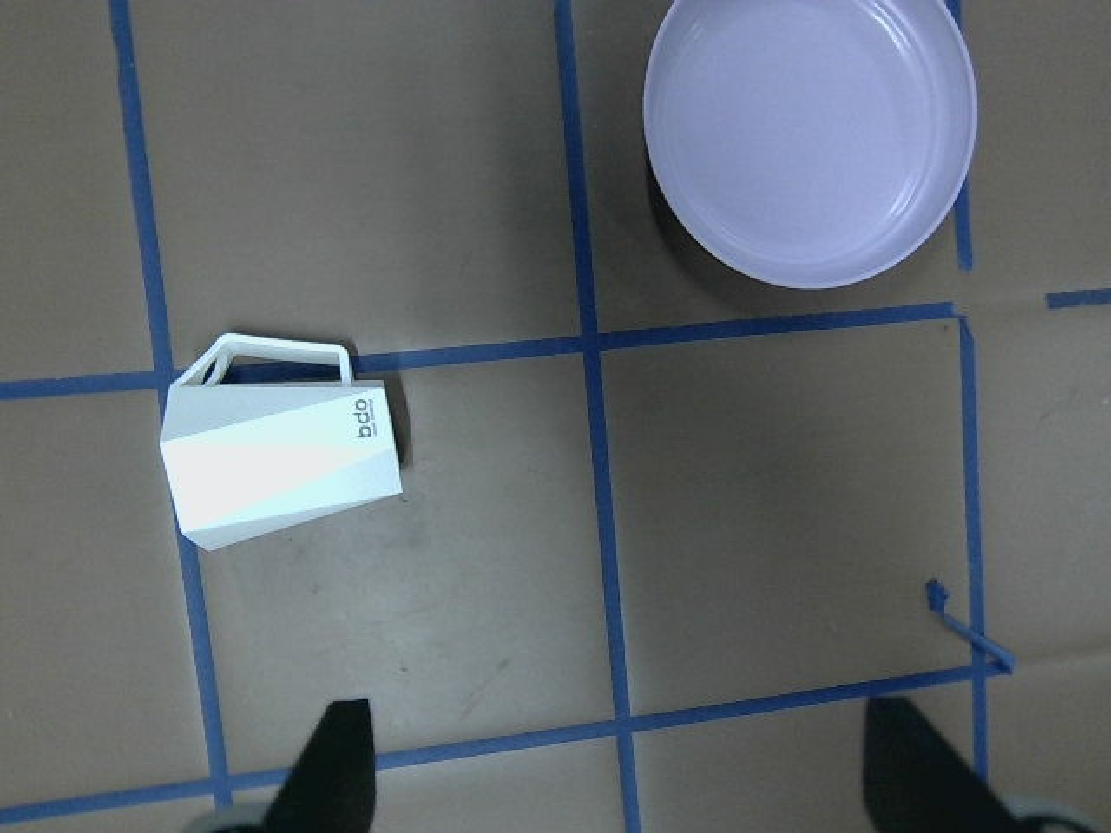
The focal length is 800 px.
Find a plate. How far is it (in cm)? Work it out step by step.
Location: (811, 122)
Edge pixels: (646, 144), (974, 144)
Span in the image = 974 - 646 = 328 px
Physical span ≈ 19.9 cm
Distance from the camera = focal length × physical span / span in the image = 800 × 19.9 / 328 = 48.5 cm
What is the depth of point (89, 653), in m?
0.447
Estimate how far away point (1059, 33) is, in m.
0.504
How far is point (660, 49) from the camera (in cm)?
44.3
